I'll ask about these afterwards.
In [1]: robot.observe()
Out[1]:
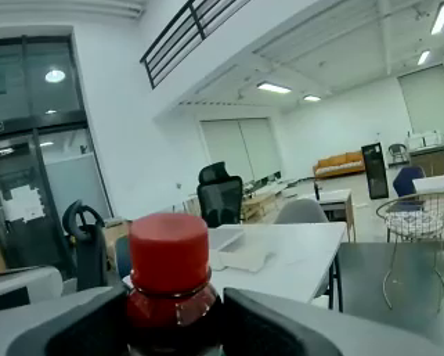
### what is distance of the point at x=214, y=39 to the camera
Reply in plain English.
In camera coordinates, the point at x=214, y=39 has a depth of 2.36 m.

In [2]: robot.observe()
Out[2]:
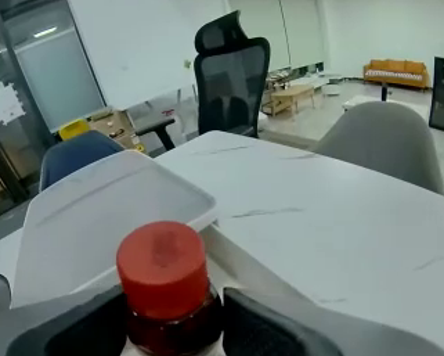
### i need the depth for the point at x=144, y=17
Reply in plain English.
The depth of the point at x=144, y=17 is 2.20 m.

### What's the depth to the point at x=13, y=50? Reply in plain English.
The point at x=13, y=50 has a depth from the camera of 1.52 m.

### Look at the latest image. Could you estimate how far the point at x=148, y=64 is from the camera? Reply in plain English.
The point at x=148, y=64 is at a depth of 2.45 m.

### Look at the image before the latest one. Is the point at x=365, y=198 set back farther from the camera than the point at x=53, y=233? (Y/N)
Y

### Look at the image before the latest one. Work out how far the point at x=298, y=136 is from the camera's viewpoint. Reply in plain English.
The point at x=298, y=136 has a depth from the camera of 6.64 m.

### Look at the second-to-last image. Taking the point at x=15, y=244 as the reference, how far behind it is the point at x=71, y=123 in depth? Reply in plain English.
The depth of the point at x=71, y=123 exceeds that of the point at x=15, y=244 by 0.80 m.

